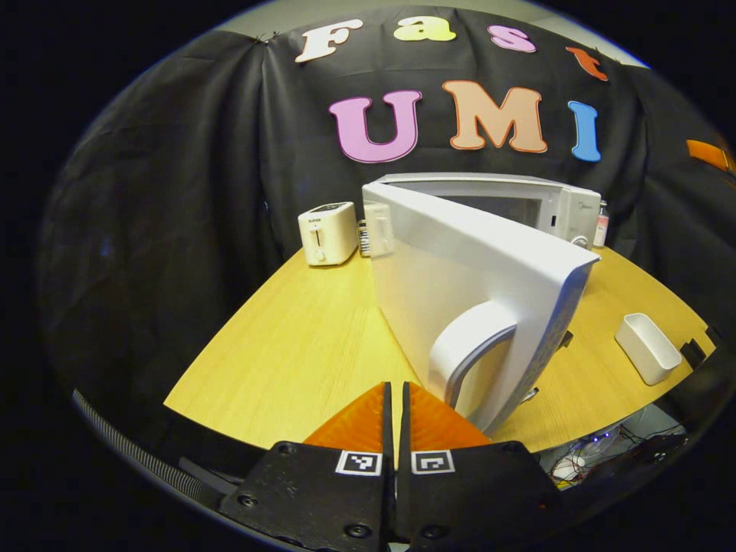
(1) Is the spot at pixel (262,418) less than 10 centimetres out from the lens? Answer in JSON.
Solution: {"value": false}
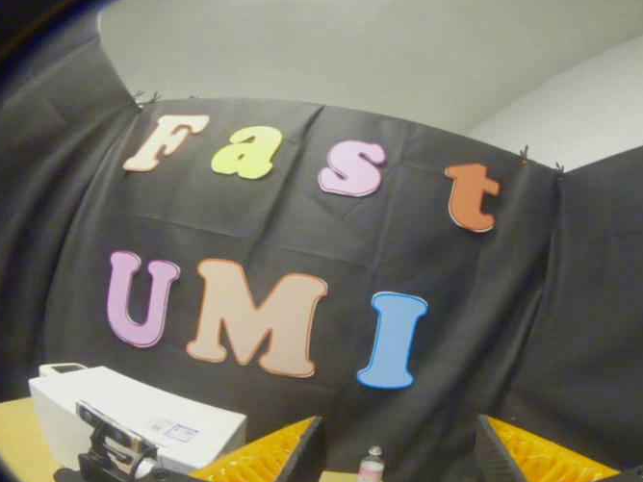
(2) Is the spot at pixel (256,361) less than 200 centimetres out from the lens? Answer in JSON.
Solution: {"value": true}
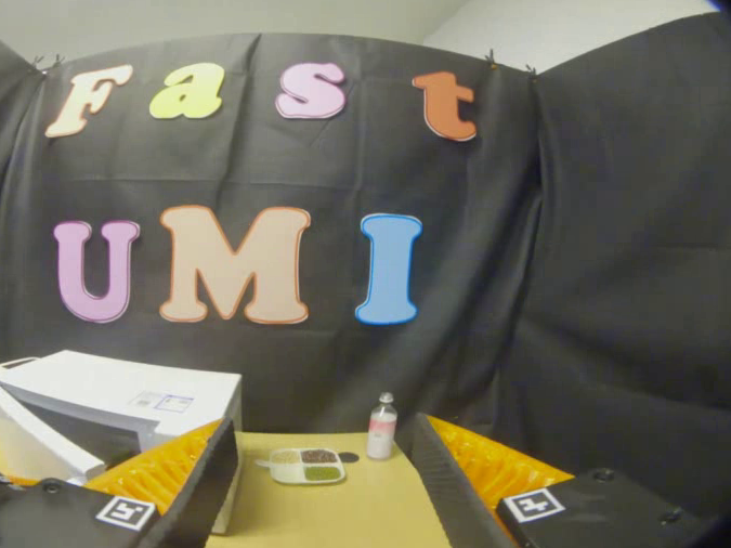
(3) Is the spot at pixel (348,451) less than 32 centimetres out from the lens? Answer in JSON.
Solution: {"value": false}
